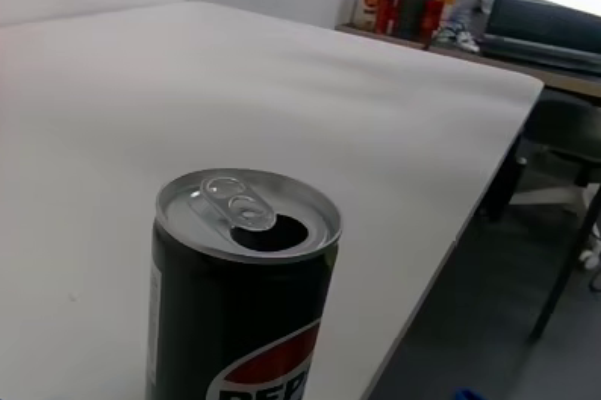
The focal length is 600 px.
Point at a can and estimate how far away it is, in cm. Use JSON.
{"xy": [238, 290], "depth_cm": 15.0}
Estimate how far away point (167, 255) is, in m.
0.155
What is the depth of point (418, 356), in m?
1.623
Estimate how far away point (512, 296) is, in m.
1.910
